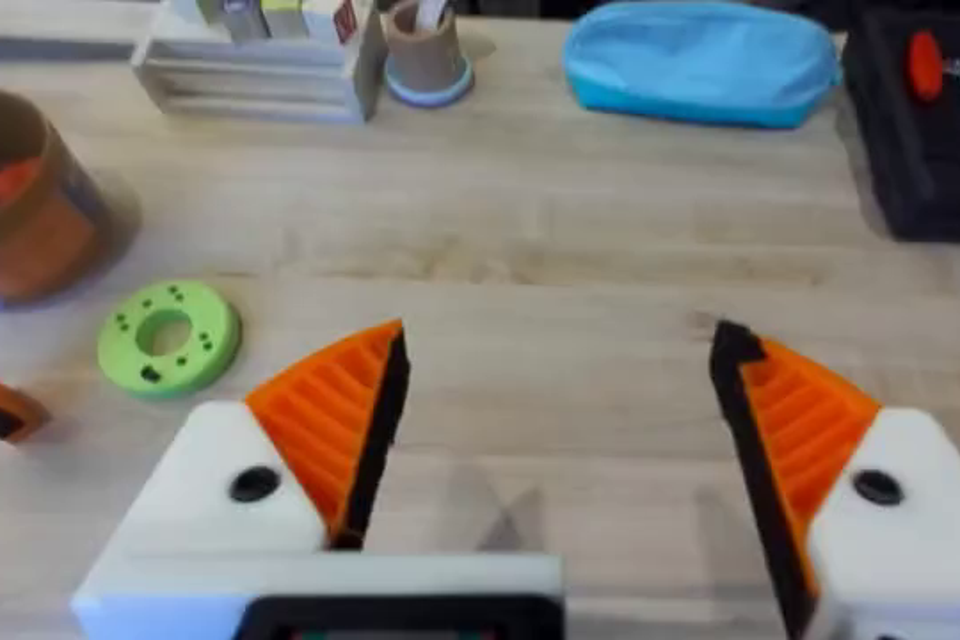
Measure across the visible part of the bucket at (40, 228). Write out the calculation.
Actual size ~ 12.8 cm
Opposite edges: (42, 114), (42, 295)
Size in pixels = 295 - 114 = 181 px
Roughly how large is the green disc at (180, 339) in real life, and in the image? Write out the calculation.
Actual size ~ 9.2 cm
Opposite edges: (100, 339), (239, 339)
Size in pixels = 239 - 100 = 139 px
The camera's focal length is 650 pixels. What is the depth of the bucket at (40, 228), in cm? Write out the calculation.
Distance from the camera = focal length * actual size / size in pixels = 650 * 12.8 / 181 = 46.0 cm
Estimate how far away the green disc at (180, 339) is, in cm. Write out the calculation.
Distance from the camera = focal length * actual size / size in pixels = 650 * 9.2 / 139 = 43.0 cm
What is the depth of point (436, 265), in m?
0.513
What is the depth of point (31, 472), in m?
0.425
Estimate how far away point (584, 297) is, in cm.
50.5
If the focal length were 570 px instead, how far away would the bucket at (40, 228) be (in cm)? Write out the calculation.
Distance from the camera = focal length * actual size / size in pixels = 570 * 12.8 / 181 = 40.3 cm
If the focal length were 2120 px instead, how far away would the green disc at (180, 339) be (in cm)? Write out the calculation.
Distance from the camera = focal length * actual size / size in pixels = 2120 * 9.2 / 139 = 140.3 cm
